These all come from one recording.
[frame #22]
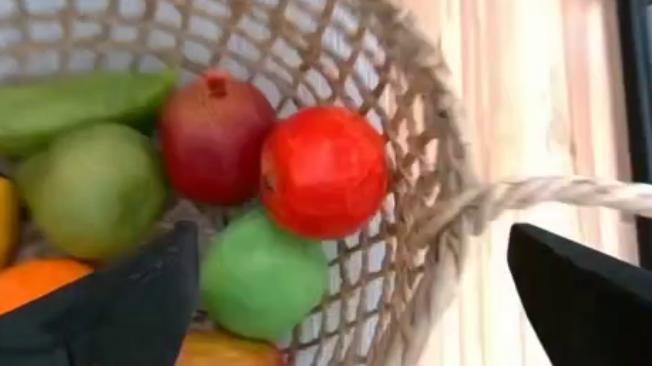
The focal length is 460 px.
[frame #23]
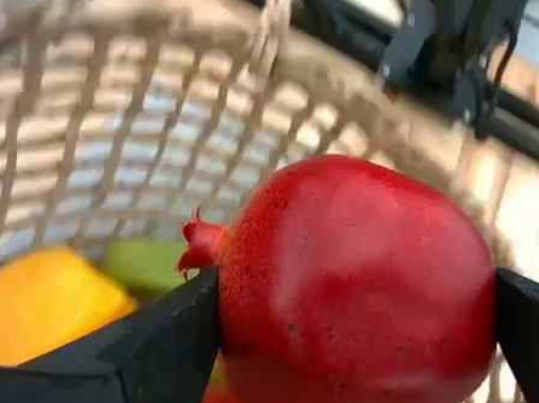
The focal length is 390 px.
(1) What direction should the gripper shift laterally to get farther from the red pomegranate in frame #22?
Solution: Right
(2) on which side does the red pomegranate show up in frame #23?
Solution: Right
